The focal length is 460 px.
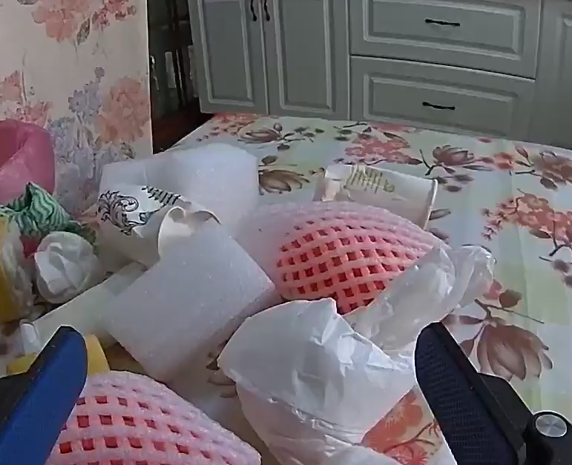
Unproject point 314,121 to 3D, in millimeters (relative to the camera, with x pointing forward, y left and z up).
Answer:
(561, -37, 138)

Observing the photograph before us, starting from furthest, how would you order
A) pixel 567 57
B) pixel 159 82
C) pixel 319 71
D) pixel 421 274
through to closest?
pixel 159 82 > pixel 319 71 > pixel 567 57 > pixel 421 274

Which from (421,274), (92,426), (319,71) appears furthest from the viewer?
(319,71)

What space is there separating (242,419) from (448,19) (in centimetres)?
164.7

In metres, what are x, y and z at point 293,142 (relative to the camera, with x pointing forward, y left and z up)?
(0.511, -0.009, 0.102)

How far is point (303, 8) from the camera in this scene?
1690mm

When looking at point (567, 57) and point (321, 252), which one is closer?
point (321, 252)

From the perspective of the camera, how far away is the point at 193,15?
1907 mm

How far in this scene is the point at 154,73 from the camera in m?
2.100

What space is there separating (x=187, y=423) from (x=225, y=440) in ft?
0.052

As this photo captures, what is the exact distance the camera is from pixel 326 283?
0.246 metres

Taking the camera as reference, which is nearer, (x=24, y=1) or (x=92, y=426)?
(x=92, y=426)

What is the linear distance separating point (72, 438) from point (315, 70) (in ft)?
6.075

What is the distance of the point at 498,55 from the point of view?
1.459 m

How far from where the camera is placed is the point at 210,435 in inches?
6.34

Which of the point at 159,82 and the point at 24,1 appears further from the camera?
the point at 159,82

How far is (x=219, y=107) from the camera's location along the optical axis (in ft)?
6.982

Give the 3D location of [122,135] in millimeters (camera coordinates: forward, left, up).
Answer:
(751, 284, 169)

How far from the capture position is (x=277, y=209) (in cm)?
27.6

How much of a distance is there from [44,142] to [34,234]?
0.421 feet

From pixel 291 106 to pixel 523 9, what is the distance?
3.515 ft

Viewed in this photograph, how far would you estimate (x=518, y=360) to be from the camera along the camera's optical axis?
0.779ft

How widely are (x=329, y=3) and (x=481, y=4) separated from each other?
0.596 meters
